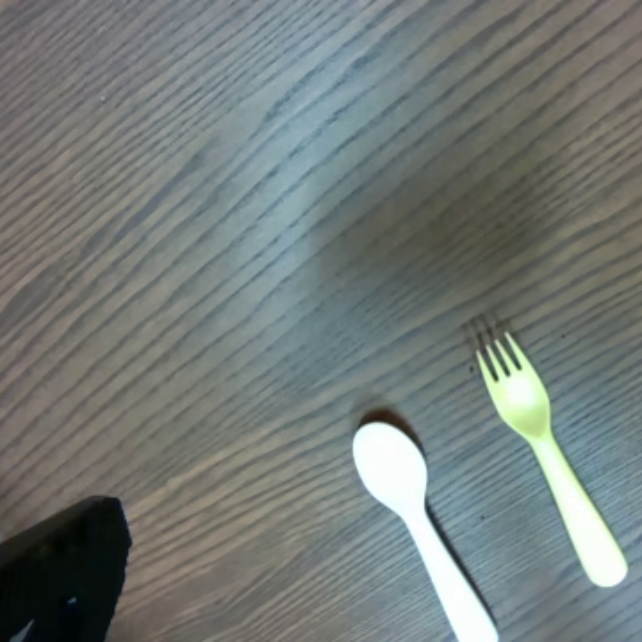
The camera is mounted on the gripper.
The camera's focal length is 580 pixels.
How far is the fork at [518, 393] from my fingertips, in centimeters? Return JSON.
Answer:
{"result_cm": 19.5}
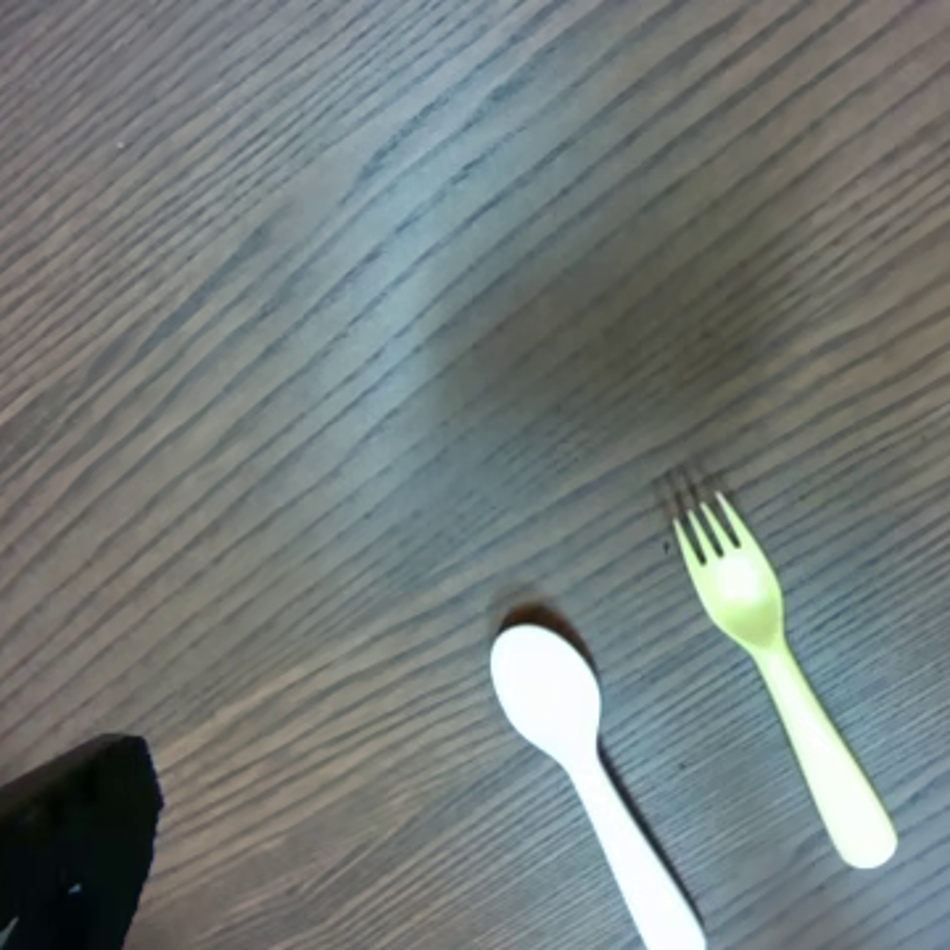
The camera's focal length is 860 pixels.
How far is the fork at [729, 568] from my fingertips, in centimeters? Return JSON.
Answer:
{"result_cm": 19.4}
